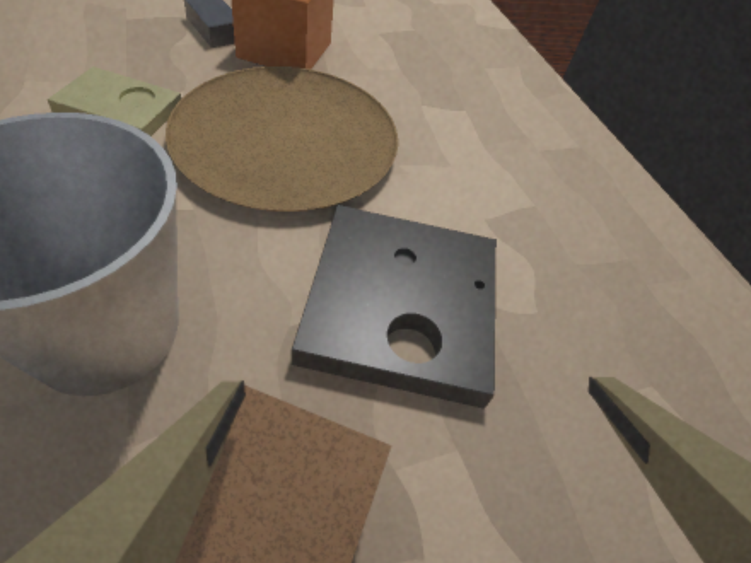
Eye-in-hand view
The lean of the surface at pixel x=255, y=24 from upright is 0°.
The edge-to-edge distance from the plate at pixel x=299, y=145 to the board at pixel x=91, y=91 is 4 mm.
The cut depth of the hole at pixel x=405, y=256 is 4 mm.
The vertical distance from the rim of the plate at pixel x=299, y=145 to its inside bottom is 8 mm.
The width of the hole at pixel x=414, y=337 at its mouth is 26 mm.
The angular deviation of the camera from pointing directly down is 37°.
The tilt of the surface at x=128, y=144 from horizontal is 80°.
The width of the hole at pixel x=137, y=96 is 22 mm.
